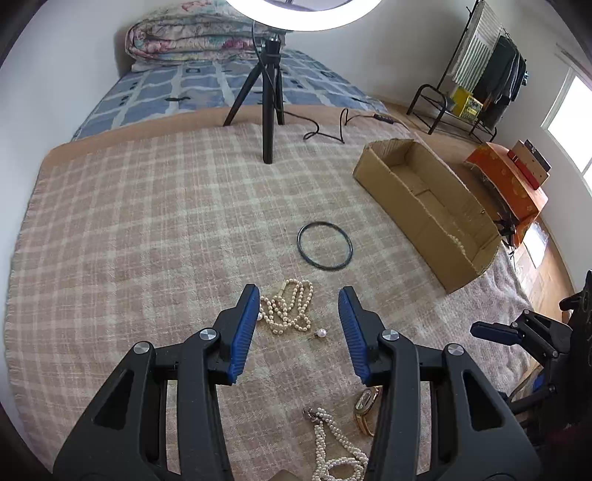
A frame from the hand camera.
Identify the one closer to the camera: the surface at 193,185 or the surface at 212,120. The surface at 193,185.
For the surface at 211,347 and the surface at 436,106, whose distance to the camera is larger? The surface at 436,106.
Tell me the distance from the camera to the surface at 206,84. 539 mm.
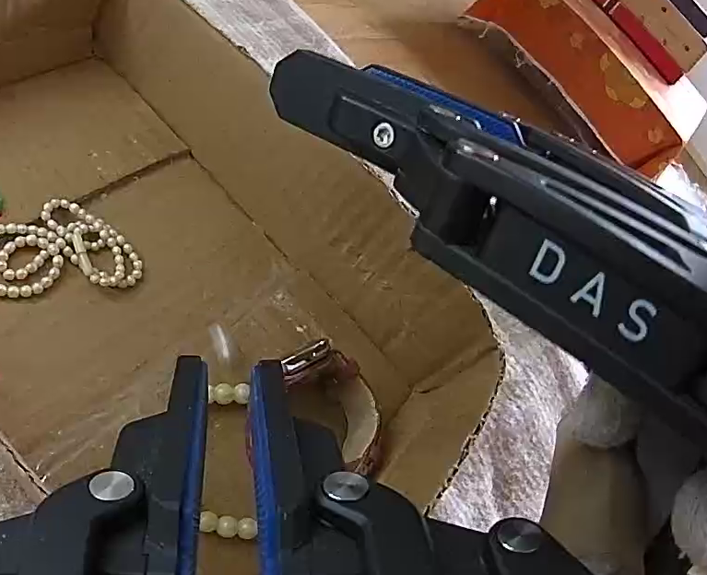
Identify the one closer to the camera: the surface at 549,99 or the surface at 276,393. The surface at 276,393.
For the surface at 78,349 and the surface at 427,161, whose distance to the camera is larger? The surface at 78,349.
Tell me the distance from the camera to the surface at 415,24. 1387 mm.
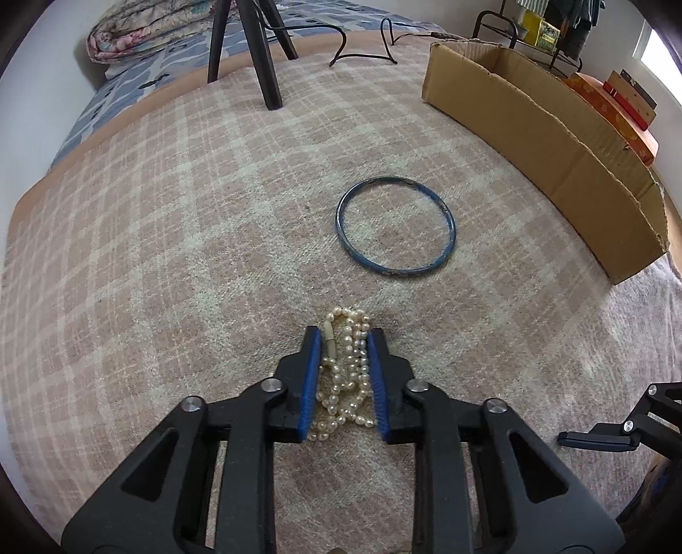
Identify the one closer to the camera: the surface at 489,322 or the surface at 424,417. The surface at 424,417.
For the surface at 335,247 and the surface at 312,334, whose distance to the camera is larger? The surface at 335,247.
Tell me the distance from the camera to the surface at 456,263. 135 mm.
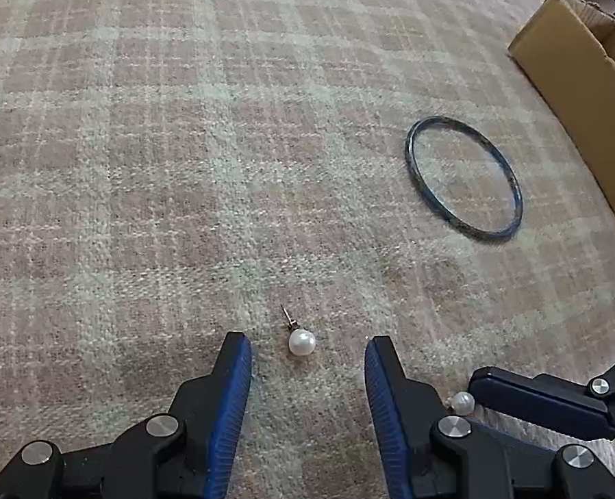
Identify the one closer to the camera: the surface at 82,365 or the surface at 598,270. The surface at 82,365.
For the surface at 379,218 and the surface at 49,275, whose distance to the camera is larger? The surface at 379,218.
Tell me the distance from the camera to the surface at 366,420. 128 mm.
